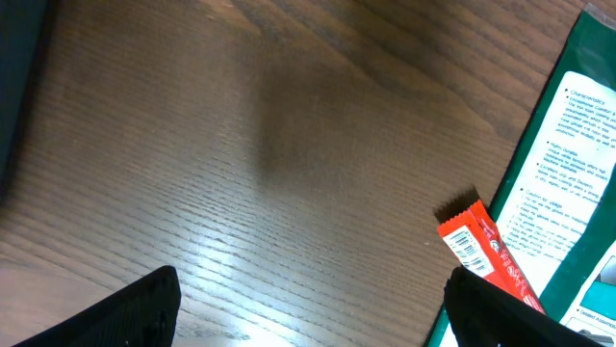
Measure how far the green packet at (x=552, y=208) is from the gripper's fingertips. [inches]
7.2 inches.
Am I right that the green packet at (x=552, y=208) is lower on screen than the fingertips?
No.
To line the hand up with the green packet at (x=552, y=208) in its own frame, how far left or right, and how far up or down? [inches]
Right: 6.0 inches / down: 1.3 inches.
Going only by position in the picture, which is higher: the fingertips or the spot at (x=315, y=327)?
The fingertips.
